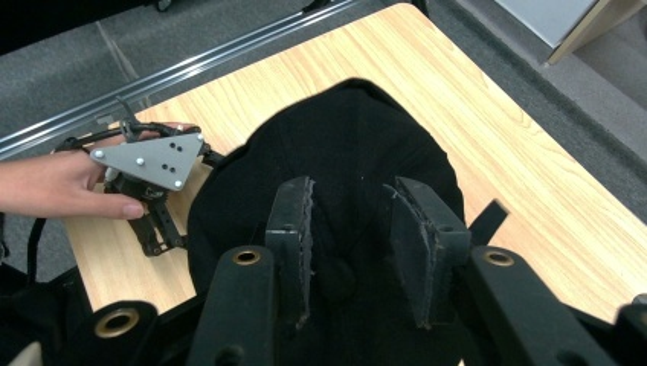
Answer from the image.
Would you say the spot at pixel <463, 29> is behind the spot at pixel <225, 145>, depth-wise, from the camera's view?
yes

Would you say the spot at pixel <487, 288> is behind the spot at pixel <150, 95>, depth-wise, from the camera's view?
no

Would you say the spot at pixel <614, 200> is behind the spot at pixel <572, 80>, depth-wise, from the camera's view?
no

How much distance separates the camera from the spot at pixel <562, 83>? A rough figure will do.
I'd say 1.3 m.

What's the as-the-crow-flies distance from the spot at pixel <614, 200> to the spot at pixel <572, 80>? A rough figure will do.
1.1 m or so.

